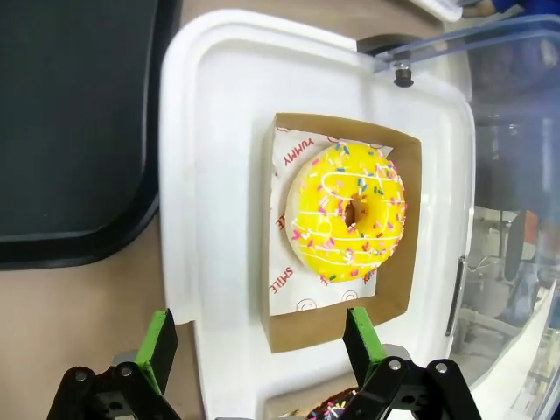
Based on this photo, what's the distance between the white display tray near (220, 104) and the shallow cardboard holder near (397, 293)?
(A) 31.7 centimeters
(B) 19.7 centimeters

B

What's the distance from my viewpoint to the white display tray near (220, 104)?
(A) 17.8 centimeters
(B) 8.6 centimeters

A

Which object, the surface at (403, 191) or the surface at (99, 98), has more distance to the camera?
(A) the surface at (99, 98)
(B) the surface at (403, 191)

B

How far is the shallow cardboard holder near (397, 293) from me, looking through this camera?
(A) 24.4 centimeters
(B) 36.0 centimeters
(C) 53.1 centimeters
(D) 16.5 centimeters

A

